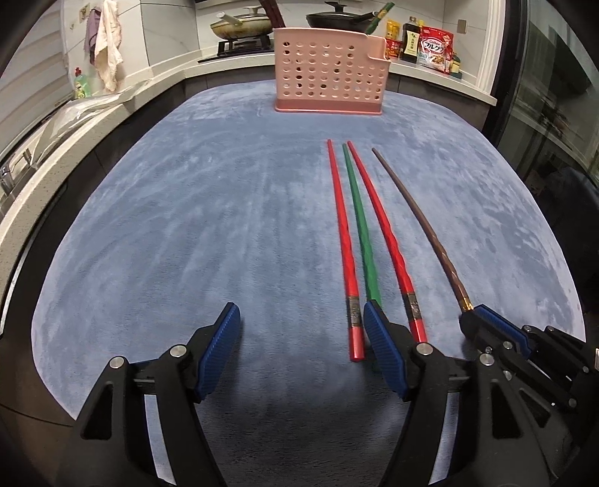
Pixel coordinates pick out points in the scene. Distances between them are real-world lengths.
distance from point (263, 218) to point (455, 182) is roughly 9 inches
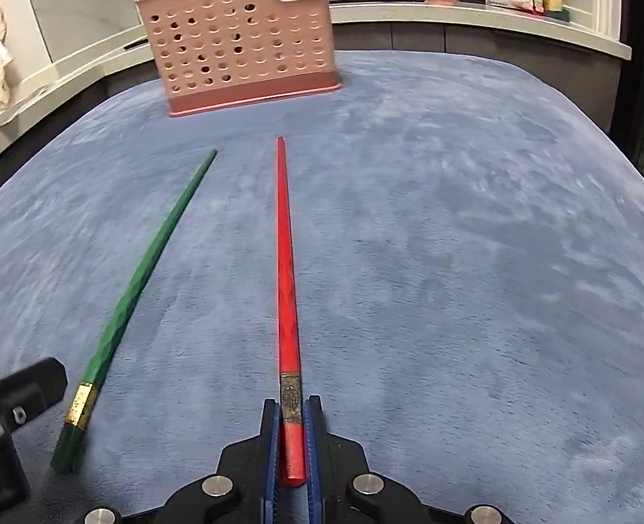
distance from point (86, 381) to point (599, 217) is roughly 11 inches
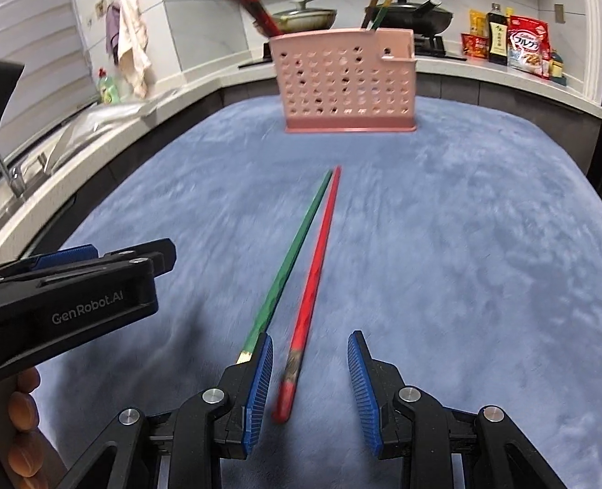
distance from point (126, 120) to point (192, 408) is roughly 27 inches
